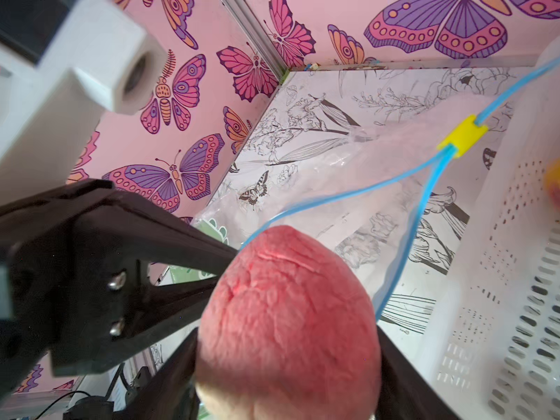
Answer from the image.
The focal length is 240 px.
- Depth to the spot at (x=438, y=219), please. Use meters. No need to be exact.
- approx. 0.29 m
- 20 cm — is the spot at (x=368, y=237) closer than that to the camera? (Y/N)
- N
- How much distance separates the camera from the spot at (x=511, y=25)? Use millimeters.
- approx. 299 mm
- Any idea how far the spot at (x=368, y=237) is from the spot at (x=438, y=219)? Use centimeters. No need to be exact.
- approx. 9 cm
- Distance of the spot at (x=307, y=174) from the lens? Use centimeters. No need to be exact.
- approx. 45 cm
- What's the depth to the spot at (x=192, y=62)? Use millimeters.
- approx. 556 mm
